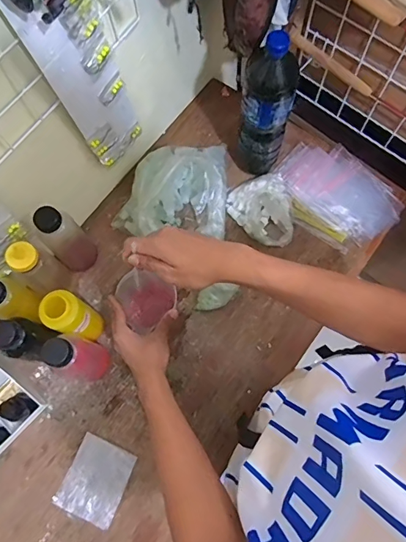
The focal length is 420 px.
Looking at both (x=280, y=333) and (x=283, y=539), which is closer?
(x=283, y=539)

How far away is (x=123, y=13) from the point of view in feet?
1.956

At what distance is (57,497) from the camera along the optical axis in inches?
27.50

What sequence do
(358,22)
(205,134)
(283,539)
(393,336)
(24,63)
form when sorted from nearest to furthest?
(283,539) → (393,336) → (24,63) → (358,22) → (205,134)

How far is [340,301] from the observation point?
47.8 cm

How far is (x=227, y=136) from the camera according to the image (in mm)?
867

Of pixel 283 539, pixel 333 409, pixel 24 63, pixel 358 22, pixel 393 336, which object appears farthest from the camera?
pixel 358 22

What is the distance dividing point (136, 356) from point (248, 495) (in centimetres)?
26.1

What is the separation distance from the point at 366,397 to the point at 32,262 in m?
0.487

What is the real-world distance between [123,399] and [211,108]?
0.615 m

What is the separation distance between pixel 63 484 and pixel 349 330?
1.774ft

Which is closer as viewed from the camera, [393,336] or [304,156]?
[393,336]

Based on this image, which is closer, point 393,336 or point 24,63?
point 393,336

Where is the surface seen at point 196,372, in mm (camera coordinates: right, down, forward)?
(-12, 183, 760)

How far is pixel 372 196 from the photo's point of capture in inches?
32.36

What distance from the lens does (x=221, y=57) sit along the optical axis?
36.48 inches

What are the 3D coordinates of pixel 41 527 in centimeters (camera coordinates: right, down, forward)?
(-26.4, 41.7, 68.7)

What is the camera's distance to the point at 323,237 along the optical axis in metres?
0.819

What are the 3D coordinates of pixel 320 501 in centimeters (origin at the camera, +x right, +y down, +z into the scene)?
(8.9, 17.6, 32.1)

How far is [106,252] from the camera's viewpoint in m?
0.828

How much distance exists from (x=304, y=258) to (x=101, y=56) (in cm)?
49.1

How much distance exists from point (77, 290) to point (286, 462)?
538mm

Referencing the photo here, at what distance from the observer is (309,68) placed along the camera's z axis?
0.840 meters
